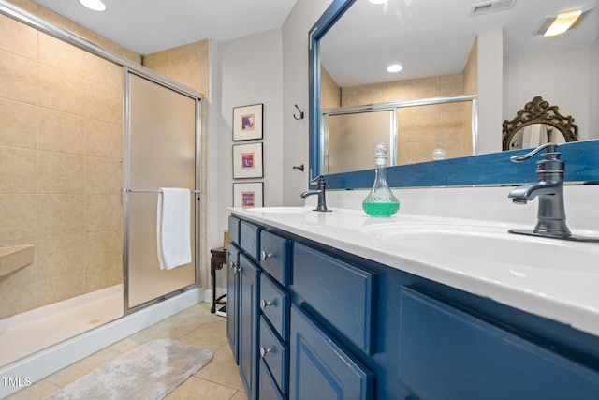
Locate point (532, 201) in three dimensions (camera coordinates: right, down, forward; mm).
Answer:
(589, 5, 708)

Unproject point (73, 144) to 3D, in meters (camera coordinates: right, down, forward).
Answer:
(-1.92, -0.47, 2.38)

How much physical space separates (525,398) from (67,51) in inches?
130

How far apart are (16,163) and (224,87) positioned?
171 cm

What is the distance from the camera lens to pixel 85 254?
8.09ft

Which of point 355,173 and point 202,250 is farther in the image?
point 202,250

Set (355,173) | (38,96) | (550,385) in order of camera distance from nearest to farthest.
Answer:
1. (550,385)
2. (355,173)
3. (38,96)

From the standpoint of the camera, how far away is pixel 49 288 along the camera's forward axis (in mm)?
2229

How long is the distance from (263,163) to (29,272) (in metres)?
1.98

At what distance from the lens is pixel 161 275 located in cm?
230

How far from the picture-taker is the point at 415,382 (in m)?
0.34

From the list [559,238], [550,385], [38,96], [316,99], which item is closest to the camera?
[550,385]

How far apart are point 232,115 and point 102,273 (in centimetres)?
190

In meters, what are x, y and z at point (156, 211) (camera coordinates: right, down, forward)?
(-1.15, 0.09, 2.26)

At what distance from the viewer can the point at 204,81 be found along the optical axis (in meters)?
2.69

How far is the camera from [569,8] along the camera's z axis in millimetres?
659

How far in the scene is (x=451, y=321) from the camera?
292 millimetres

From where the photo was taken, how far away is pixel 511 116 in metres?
0.77

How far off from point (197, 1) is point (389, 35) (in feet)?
5.73

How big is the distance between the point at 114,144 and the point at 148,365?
2.03 m

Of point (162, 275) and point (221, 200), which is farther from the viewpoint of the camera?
point (221, 200)

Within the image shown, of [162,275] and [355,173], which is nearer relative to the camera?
[355,173]

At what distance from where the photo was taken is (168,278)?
7.74ft
